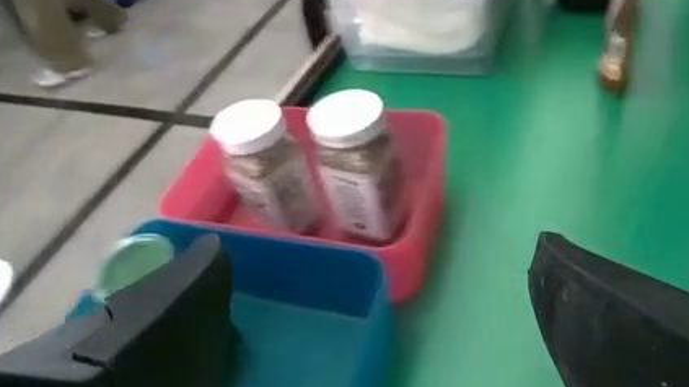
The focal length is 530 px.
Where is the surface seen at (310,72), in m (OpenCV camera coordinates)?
(-0.038, -0.134, 0.578)

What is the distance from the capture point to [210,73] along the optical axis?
2.710m

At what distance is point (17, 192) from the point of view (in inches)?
91.58

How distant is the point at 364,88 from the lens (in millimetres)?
570

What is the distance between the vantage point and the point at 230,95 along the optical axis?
2.494 meters

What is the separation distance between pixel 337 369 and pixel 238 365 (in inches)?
2.85

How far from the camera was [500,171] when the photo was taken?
1.440 ft

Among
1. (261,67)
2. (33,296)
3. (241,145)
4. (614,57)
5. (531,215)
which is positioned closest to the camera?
(241,145)

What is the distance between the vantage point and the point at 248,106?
37.4cm

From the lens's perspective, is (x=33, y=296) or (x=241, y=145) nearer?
(x=241, y=145)

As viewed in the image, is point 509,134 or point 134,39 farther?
point 134,39

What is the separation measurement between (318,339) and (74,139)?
8.417ft

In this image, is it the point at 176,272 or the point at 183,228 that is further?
the point at 183,228

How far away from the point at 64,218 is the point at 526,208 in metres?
2.109

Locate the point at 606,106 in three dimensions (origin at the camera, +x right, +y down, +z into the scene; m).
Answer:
(0.228, -0.076, 0.461)

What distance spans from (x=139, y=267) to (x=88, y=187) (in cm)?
215.0

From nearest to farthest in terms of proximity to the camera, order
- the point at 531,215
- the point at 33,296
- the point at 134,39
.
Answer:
the point at 531,215 → the point at 33,296 → the point at 134,39

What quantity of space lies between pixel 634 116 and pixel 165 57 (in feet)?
9.653

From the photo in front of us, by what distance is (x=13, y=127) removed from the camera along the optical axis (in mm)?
2801

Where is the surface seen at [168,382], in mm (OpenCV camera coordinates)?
(-25, 27, 74)

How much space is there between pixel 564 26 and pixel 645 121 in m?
0.170

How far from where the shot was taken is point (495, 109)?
495 mm

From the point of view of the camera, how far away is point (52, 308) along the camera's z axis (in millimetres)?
1736
